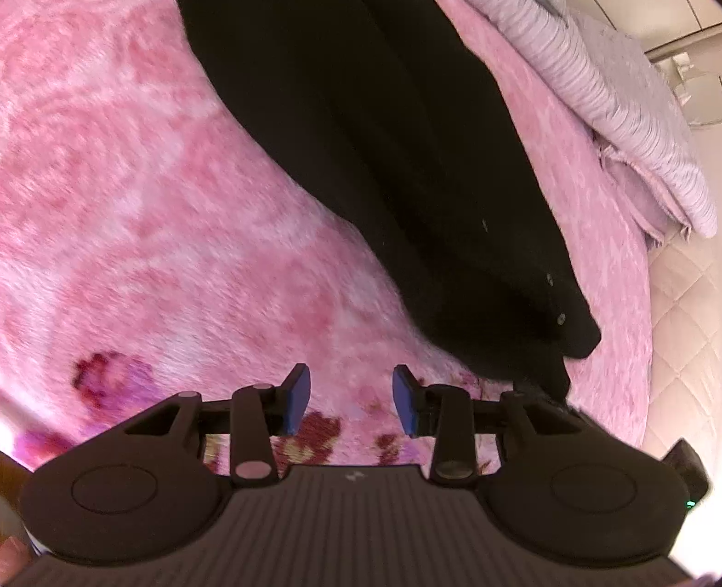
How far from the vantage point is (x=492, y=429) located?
0.085 m

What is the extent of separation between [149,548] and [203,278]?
168mm

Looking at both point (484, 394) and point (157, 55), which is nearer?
point (157, 55)

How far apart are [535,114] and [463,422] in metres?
0.605

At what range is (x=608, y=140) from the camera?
60.5cm

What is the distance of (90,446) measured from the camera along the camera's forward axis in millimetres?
53

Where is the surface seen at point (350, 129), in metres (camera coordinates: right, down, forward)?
(-0.007, -0.123, 0.238)

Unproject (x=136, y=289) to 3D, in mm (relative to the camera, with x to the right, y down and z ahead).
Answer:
(-124, -2, 162)

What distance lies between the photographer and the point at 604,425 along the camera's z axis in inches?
18.61

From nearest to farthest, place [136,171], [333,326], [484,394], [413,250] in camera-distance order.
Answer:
[136,171] → [333,326] → [413,250] → [484,394]

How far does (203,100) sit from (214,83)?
2.1cm

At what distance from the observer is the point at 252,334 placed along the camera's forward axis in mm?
197

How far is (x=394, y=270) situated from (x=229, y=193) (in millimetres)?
129

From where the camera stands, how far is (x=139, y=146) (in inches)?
6.59

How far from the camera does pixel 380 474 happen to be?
6.1 cm

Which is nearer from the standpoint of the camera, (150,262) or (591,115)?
(150,262)

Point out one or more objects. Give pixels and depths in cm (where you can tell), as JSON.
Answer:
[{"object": "black garment", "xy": [398, 147]}, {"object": "striped lilac duvet", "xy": [613, 101], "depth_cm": 51.3}, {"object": "pink plush blanket", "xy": [154, 225], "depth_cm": 17.0}]

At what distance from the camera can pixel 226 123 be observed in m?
0.202
